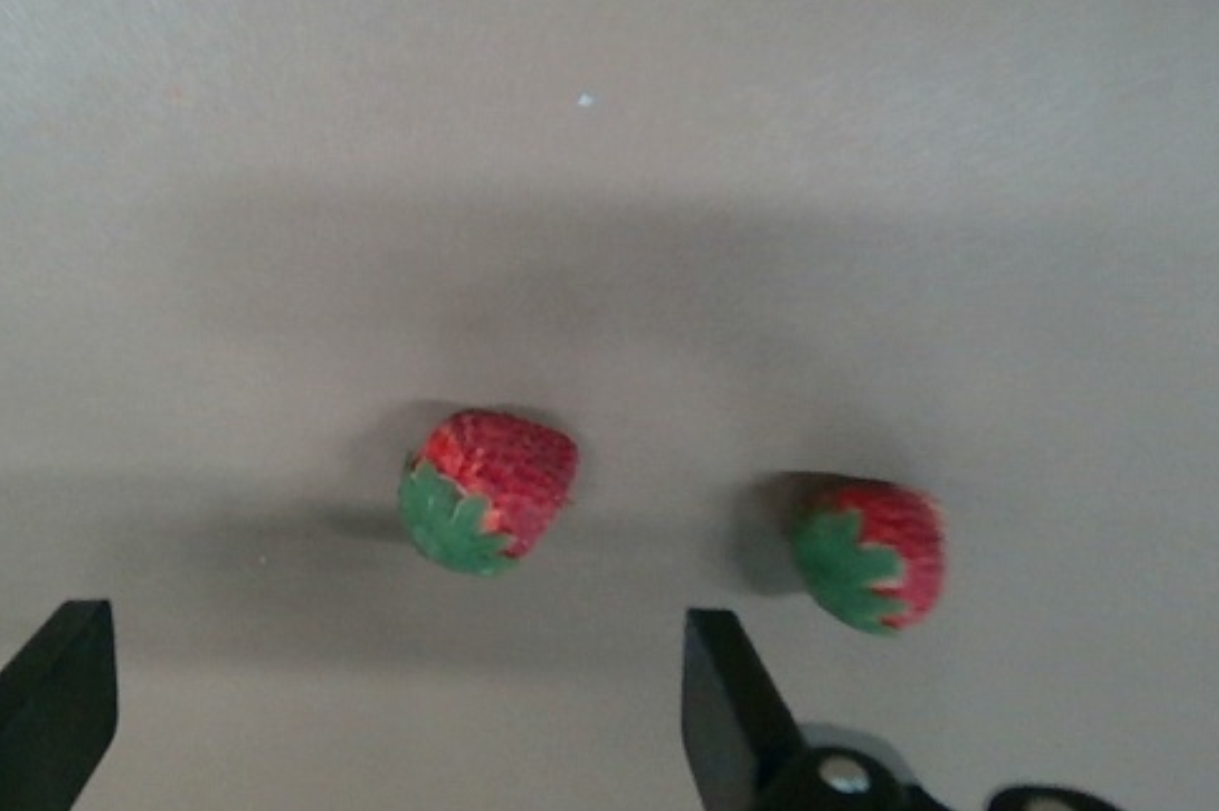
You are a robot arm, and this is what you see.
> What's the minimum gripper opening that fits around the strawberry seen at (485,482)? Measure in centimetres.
3.1cm
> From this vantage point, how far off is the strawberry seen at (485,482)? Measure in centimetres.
18.7cm
